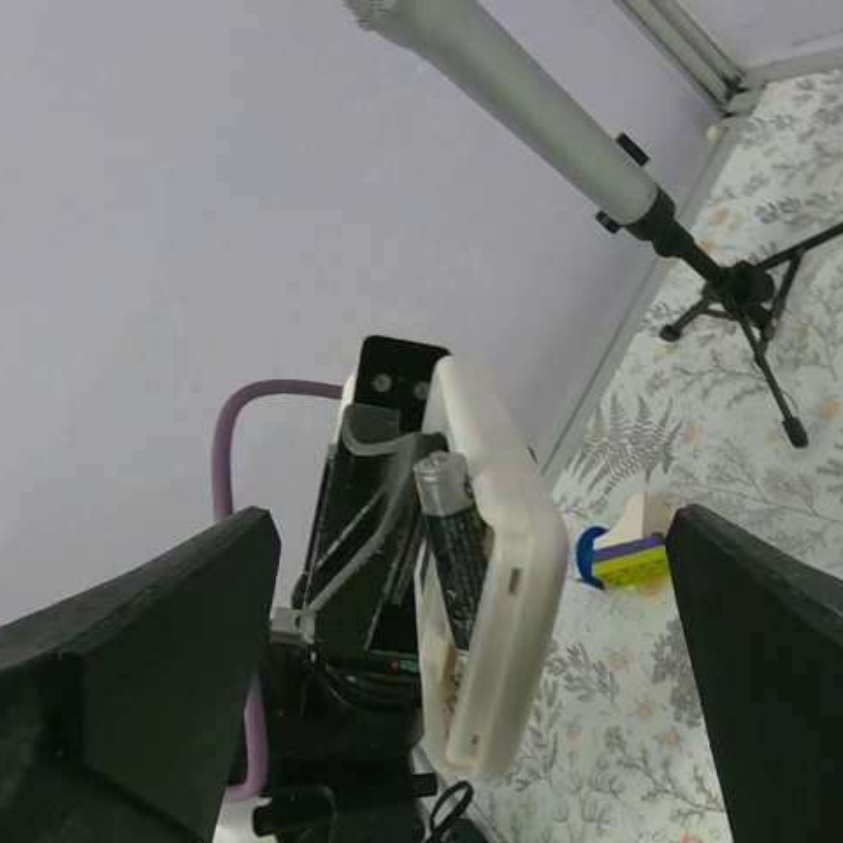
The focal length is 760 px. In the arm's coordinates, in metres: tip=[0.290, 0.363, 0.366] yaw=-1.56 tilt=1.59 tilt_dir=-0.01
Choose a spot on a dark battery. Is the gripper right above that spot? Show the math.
Dark battery: pixel (439, 473)
Spot straight below the gripper: (471, 523)
Offset right in the picture ≈ 0.008 m (measured in the arm's xy plane; from this camera angle, the point appears left of the landing spot)
Offset up in the picture ≈ 0.000 m
Picture right, in the arm's axes = (cos(yaw), sin(yaw)) = (cos(-1.56), sin(-1.56)) = (0.011, -1.000)
Picture up, in the arm's axes = (-sin(yaw), cos(yaw)) = (1.000, 0.011)
Move = offset right × picture right + offset up × picture up = 0.008 × (0.011, -1.000) + 0.000 × (1.000, 0.011) = (0.000, -0.008) m
New position = tip + move = (0.290, 0.363) + (0.000, -0.008) = (0.290, 0.355) m
Distance to move = √(0.000² + (-0.008)²) = 0.008 m
Lined up (within 0.02 m)? 0.008 < 0.02, so yes
